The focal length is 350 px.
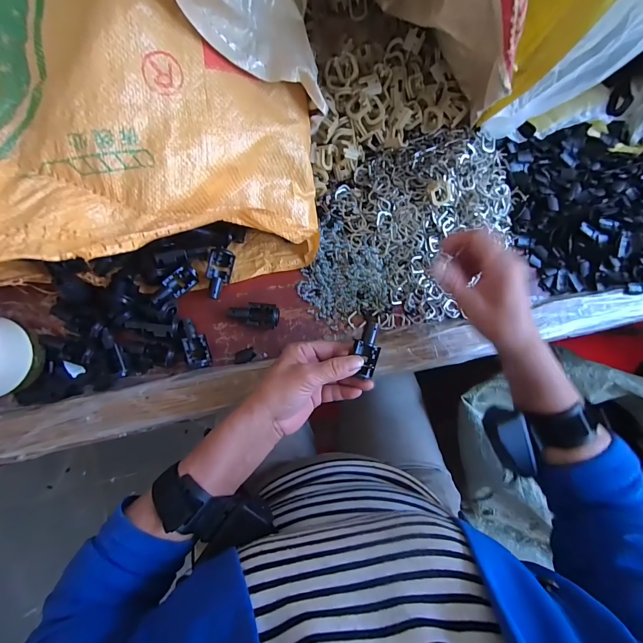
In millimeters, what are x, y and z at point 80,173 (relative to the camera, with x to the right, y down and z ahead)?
(-173, -107, 251)

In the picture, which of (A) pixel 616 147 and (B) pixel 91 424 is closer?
(B) pixel 91 424

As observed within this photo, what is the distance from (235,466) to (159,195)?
0.23m

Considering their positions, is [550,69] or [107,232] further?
[550,69]

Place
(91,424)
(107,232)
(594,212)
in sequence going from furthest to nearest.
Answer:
(594,212)
(91,424)
(107,232)

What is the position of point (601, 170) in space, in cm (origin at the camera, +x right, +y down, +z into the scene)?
(34.0, -18.3, 42.4)

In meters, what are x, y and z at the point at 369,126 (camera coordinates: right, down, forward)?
(0.052, -0.211, 0.376)

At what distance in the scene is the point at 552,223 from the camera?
0.41 m

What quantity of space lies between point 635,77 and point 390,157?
1.079ft

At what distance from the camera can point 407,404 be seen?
0.50m

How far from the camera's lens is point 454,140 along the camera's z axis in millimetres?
390

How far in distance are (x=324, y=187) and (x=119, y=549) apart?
15.13 inches

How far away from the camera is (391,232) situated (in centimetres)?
38.6

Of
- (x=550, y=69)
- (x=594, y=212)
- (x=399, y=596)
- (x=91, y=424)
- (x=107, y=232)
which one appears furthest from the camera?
(x=594, y=212)

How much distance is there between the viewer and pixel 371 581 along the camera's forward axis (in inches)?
8.73

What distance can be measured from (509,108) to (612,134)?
209 millimetres

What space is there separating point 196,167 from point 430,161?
9.89 inches

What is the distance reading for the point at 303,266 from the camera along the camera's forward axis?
397 mm

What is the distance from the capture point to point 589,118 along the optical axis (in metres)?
0.42

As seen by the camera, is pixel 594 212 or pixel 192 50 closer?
pixel 192 50

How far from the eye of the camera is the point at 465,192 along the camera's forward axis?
381 millimetres

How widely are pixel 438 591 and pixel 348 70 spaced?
0.46 m

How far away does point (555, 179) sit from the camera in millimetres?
417
